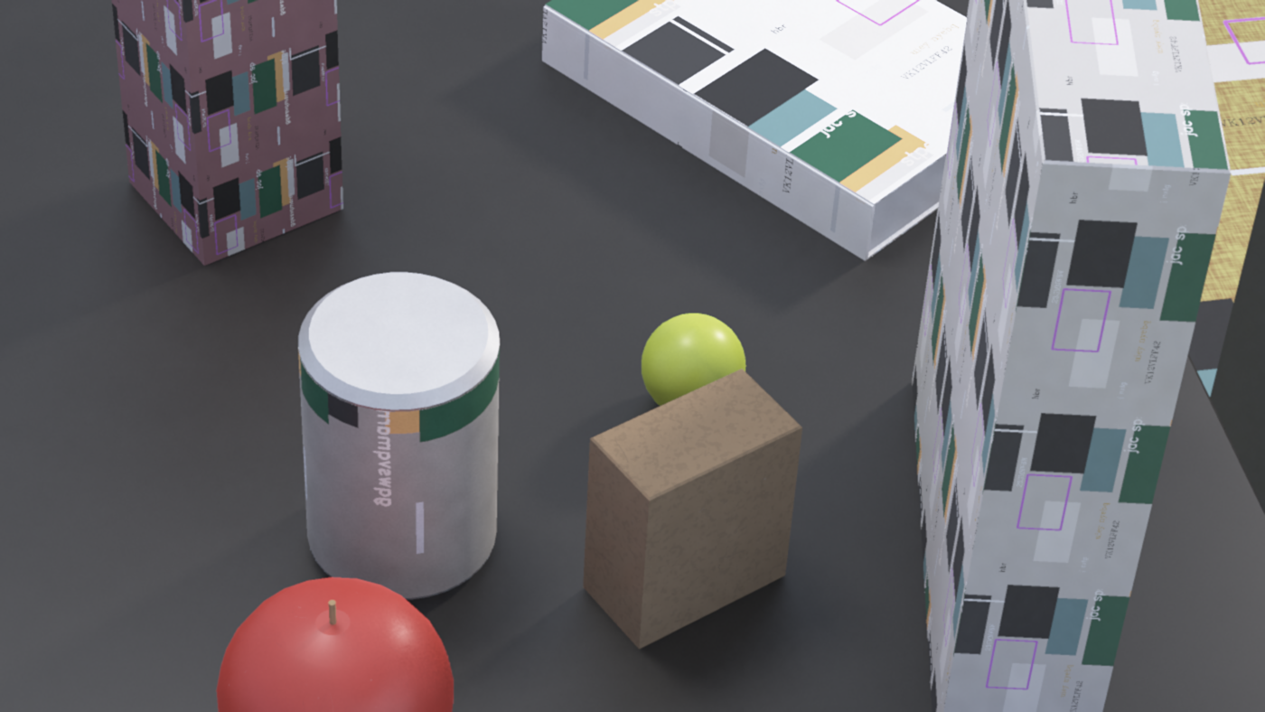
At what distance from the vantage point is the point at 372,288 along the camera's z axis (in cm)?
108.8

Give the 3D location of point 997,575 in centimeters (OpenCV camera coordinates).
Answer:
(12.6, 7.6, 100.6)

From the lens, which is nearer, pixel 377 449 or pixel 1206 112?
pixel 1206 112

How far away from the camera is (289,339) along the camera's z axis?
1.226m

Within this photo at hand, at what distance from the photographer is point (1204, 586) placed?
3.758 ft

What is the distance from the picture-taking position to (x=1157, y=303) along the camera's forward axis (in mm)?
918

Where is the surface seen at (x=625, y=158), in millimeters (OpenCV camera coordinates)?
(-3, -90, 1323)

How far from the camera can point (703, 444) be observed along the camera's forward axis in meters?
1.074

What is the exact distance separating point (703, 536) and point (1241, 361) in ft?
3.330

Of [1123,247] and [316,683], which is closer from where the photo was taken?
[1123,247]

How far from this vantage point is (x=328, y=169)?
1267mm

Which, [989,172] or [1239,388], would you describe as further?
[1239,388]

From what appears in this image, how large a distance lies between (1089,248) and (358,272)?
17.36 inches

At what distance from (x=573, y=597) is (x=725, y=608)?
0.193ft

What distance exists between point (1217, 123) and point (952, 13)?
47.3cm

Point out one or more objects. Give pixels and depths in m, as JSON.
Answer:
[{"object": "can", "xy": [400, 432], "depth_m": 1.055}, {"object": "ball", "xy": [688, 356], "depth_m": 1.173}]

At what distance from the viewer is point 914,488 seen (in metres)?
1.178

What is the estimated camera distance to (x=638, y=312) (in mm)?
1248
